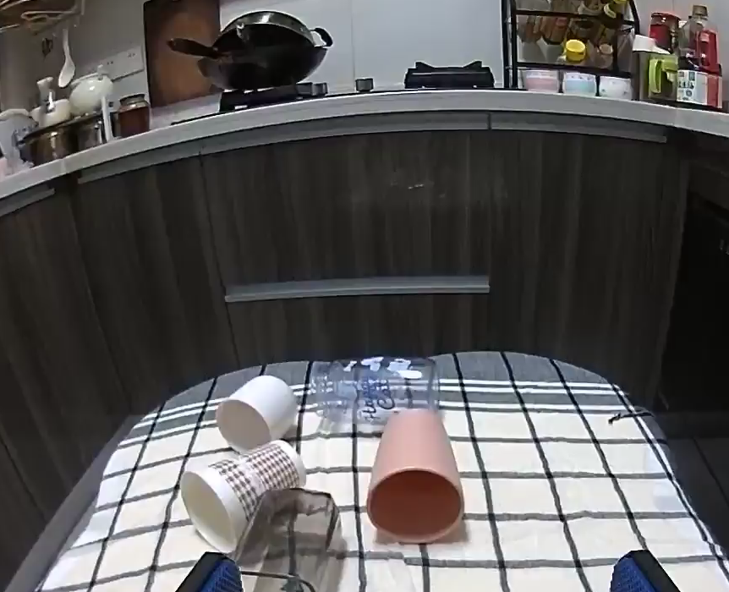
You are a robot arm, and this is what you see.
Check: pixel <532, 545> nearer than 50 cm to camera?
yes
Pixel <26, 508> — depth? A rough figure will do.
It's roughly 91 cm from the lens.
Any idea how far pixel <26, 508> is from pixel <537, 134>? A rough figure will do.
It comes to 132 cm.
